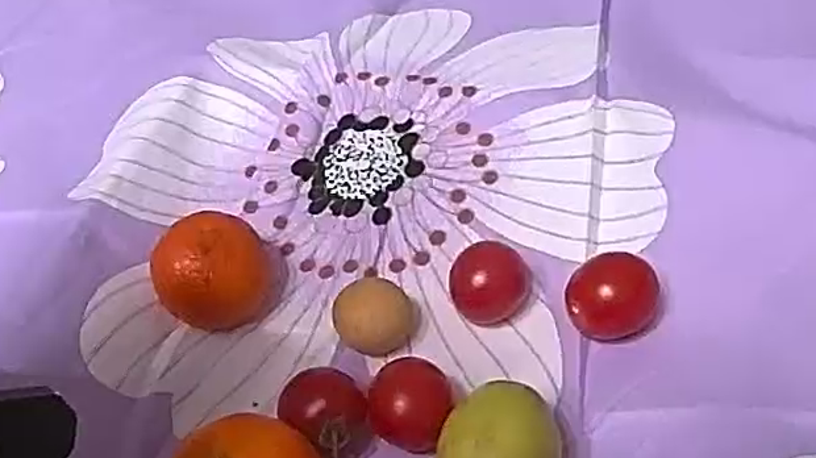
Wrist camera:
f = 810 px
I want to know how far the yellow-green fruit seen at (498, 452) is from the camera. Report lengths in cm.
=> 21.1 cm
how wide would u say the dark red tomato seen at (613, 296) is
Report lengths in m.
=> 0.031 m
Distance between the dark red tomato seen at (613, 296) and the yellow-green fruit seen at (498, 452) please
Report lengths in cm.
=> 7.3 cm
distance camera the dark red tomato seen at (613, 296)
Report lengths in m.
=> 0.259 m
